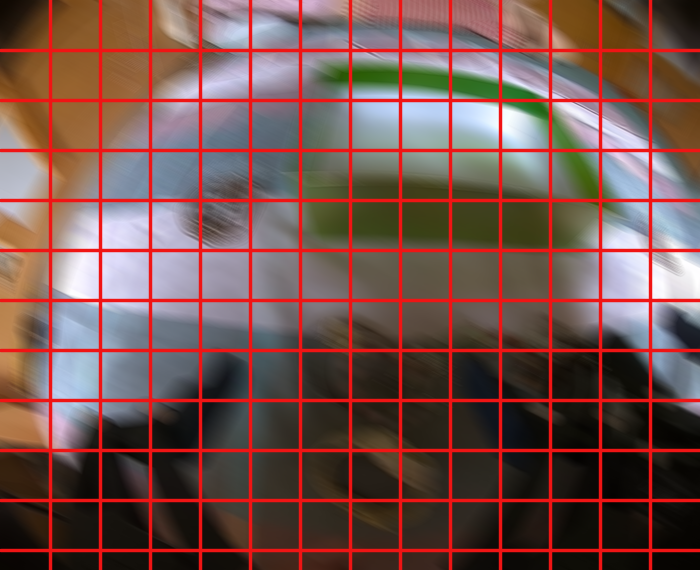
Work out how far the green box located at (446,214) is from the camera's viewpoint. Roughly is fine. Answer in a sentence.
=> The camera sees the green box located at (446,214) at a depth of 18 centimetres.
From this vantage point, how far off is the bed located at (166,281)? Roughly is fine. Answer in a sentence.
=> The range from the camera to the bed located at (166,281) is 21 centimetres.
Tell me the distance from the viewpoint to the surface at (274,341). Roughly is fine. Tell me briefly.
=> The scene depth at the surface at (274,341) is 18 centimetres.
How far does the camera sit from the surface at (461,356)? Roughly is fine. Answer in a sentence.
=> Relative to the camera, the surface at (461,356) sits at a depth of 17 centimetres.
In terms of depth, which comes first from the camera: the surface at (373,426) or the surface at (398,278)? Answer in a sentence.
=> The surface at (373,426) and the surface at (398,278) differ in depth, and the closer of them is the surface at (373,426).
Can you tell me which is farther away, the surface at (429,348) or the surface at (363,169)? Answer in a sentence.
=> For the surface at (429,348) versus the surface at (363,169), the deeper object is the surface at (363,169).
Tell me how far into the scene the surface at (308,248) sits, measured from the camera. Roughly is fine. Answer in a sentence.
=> The distance between the lens and the surface at (308,248) is 21 centimetres.
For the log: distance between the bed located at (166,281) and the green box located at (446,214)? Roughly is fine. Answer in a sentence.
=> In the real scene, the bed located at (166,281) and the green box located at (446,214) are separated by 25 centimetres, point to point.
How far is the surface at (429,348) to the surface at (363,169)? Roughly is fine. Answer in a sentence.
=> In the real scene, the surface at (429,348) and the surface at (363,169) are separated by 18 centimetres, point to point.
